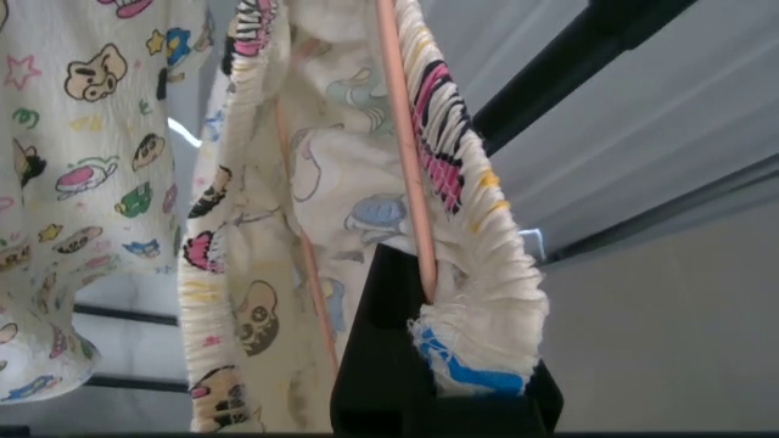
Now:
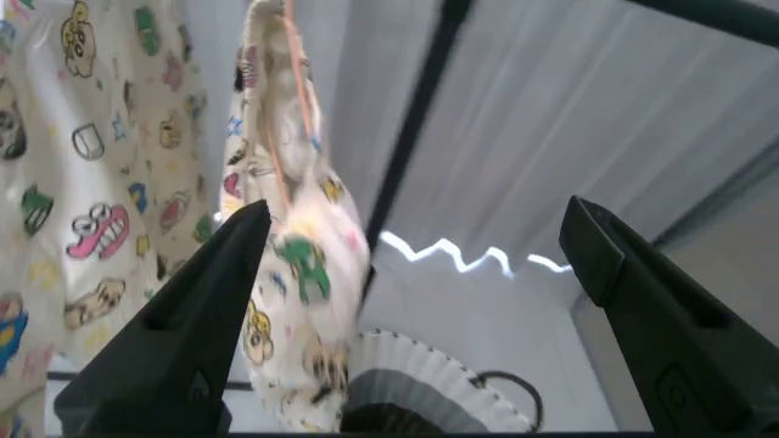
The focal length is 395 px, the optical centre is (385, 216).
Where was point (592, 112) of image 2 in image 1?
[607, 87]
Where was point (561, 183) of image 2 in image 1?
[547, 152]
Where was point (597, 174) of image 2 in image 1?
[585, 151]
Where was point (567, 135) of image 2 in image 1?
[572, 106]
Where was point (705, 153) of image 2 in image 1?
[696, 154]
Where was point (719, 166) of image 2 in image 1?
[704, 169]
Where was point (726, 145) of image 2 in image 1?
[719, 150]
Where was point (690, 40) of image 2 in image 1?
[744, 31]
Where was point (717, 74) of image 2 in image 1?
[749, 76]
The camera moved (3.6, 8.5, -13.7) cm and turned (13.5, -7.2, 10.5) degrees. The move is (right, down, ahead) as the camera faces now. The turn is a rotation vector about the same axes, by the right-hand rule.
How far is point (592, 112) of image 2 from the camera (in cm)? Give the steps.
Match in image 1: (607, 87)
Lens distortion: small
With the camera's turn undone = (607, 87) rotated by (-13.5, 7.2, -10.5) degrees = (641, 135)
Parallax in x = 641 - 592 = 49 px
Pixels from centre = 641 - 385 = 256 px
Depth = (focal length * move right - pixels from centre * move ahead) / parallax = (395 * 3.6 - 256 * (-13.7)) / 49 = (1422 - (-3507.2)) / 49 = 4929.2 / 49 = 100.6 cm
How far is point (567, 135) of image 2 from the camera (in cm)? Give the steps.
Match in image 1: (572, 106)
Lens distortion: small
With the camera's turn undone = (572, 106) rotated by (-13.5, 7.2, -10.5) degrees = (610, 160)
Parallax in x = 610 - 567 = 43 px
Pixels from centre = 610 - 385 = 225 px
Depth = (focal length * move right - pixels from centre * move ahead) / parallax = (395 * 3.6 - 225 * (-13.7)) / 43 = (1422 - (-3082.5)) / 43 = 4504.5 / 43 = 104.8 cm
